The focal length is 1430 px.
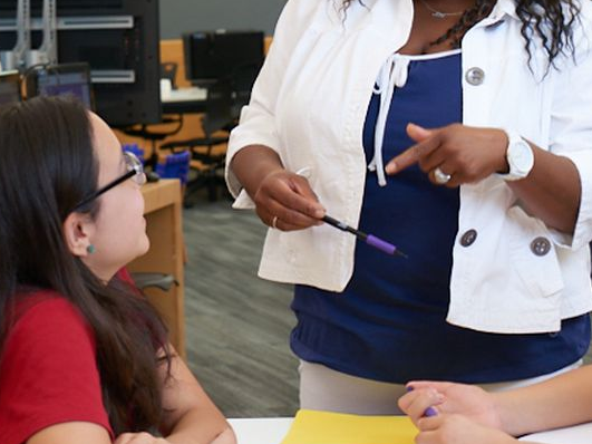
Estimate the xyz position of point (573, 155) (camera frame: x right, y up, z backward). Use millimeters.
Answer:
(388, 92, -1975)

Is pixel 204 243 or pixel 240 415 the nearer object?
pixel 240 415

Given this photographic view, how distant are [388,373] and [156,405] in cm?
41

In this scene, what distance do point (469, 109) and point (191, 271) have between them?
219 inches

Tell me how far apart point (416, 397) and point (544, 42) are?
21.4 inches

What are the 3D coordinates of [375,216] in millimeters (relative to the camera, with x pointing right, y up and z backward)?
(111, 7, -2009)

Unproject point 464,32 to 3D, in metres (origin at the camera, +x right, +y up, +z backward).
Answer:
(0.24, 0.27, -2.02)

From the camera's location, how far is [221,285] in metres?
7.05

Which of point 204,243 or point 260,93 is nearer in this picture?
point 260,93

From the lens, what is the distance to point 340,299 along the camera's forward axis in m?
2.04

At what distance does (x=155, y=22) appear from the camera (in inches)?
193

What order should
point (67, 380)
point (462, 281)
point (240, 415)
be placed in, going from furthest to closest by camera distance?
point (240, 415) > point (462, 281) > point (67, 380)

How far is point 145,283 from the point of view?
171 inches

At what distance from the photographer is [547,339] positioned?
2.03 metres

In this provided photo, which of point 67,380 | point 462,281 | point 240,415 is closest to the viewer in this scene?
point 67,380

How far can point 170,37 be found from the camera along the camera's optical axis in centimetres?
1243

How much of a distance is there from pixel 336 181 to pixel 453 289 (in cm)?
23

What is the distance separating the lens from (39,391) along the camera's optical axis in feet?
4.92

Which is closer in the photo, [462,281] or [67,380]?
[67,380]

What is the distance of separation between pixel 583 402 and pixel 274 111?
2.10ft

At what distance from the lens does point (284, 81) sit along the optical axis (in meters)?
2.11

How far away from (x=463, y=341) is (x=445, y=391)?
17 cm

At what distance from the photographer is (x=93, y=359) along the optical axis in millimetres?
1555
